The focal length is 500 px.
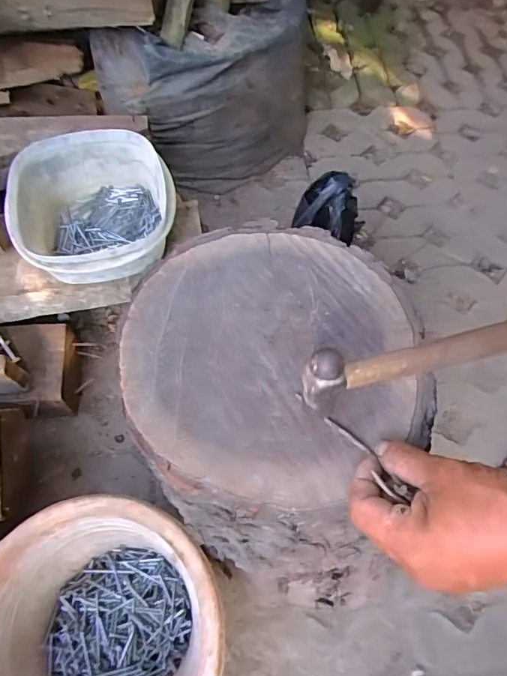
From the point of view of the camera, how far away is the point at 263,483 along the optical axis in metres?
0.36

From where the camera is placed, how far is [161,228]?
20.45 inches

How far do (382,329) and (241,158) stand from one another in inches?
24.58

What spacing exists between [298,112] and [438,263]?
15.80 inches

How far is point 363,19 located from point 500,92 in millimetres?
433

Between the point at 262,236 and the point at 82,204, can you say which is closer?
the point at 262,236

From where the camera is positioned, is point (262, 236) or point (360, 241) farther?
point (360, 241)

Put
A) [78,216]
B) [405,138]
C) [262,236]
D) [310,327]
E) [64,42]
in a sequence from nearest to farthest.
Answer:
[310,327] → [262,236] → [78,216] → [64,42] → [405,138]

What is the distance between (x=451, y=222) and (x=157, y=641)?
2.806 ft

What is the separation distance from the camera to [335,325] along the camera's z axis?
425 millimetres

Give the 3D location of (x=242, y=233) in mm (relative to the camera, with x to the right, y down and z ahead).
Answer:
(-10, -99, 472)

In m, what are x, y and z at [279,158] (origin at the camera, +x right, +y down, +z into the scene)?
(0.051, -0.356, 0.982)

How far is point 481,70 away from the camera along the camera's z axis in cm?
120.8

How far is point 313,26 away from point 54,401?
1.16 metres

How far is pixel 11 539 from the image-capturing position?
0.52 m

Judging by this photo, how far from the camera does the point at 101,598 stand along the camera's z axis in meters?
0.60

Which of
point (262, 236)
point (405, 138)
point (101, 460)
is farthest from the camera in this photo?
point (405, 138)

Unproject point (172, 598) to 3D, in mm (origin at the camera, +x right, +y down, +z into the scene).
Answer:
(-97, 313, 607)

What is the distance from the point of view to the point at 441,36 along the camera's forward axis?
128.7cm

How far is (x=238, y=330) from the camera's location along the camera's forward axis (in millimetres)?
425

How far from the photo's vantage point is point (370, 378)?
333 millimetres

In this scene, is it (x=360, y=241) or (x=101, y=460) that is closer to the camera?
(x=101, y=460)

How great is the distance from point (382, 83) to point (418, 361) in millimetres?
1049
